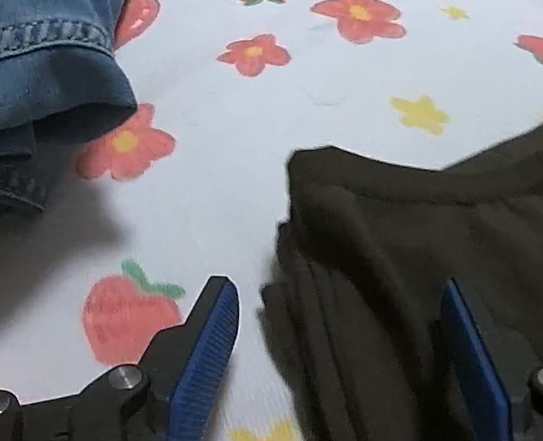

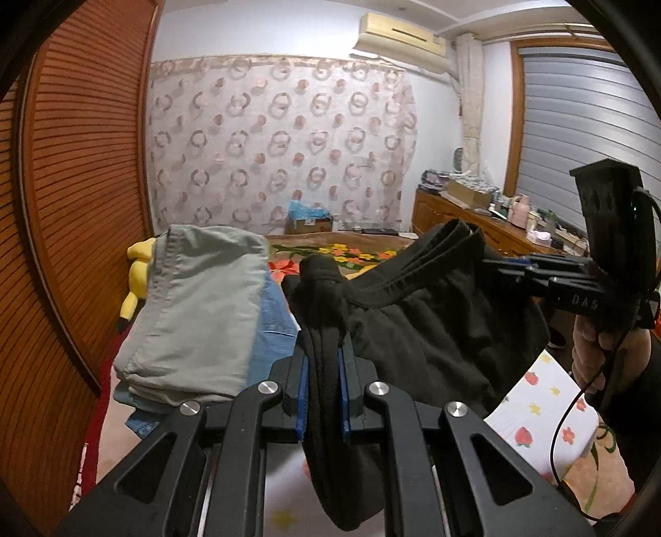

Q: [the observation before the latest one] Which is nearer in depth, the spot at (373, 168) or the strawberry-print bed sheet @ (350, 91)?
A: the spot at (373, 168)
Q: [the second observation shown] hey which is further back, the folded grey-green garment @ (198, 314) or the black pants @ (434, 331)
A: the folded grey-green garment
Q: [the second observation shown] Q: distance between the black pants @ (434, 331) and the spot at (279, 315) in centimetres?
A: 14.5 cm
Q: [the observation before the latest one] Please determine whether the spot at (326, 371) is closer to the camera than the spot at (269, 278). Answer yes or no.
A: yes
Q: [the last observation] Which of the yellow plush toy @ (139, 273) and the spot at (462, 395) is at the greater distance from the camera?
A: the yellow plush toy @ (139, 273)
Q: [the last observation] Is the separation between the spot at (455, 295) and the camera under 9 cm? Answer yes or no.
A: no
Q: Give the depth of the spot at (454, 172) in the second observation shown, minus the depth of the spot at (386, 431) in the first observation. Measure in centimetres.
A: 183.1 cm
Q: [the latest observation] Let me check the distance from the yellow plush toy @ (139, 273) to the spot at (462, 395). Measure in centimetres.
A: 90.0 cm
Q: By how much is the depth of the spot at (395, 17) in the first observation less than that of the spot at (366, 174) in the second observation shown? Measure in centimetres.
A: 166.5 cm
